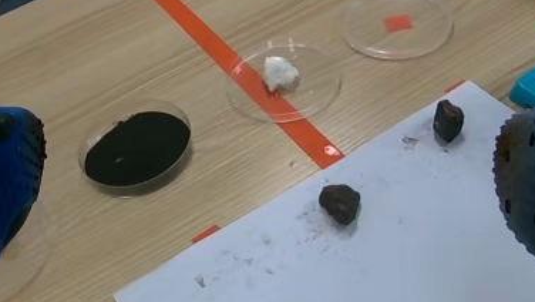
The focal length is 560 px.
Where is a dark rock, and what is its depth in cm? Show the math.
Pixel: (339, 201)
Opposite edges: (327, 187), (356, 216)
Apparent size = √((356 − 327)² + (216 − 187)²) = 41 px
Actual size ≈ 2.5 cm
Distance from the camera = focal length × actual size ÷ apparent size = 560 × 2.5 ÷ 41 = 34.1 cm
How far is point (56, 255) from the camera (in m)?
0.379
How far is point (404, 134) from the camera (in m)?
0.395
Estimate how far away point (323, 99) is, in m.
0.436
